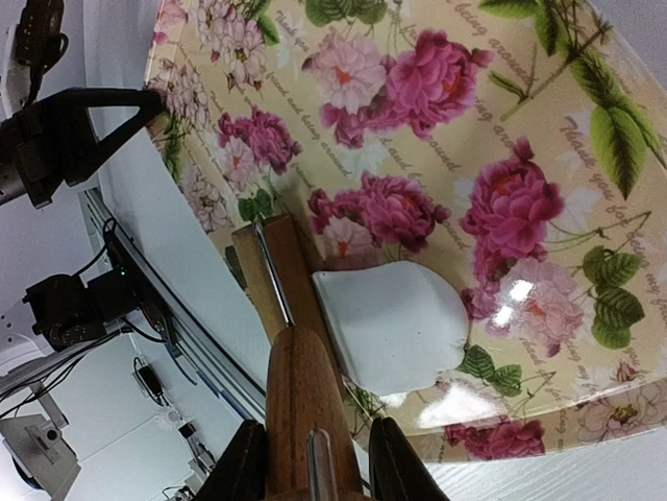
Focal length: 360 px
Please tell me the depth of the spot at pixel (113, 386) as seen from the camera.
It's about 122.8 centimeters away.

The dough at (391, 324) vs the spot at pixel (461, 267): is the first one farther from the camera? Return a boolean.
true

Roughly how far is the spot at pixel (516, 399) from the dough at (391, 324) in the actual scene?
Around 6.2 centimeters.

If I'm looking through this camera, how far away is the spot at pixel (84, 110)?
It's about 19.5 centimeters away.

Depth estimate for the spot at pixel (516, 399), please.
Close to 12.2 centimeters.

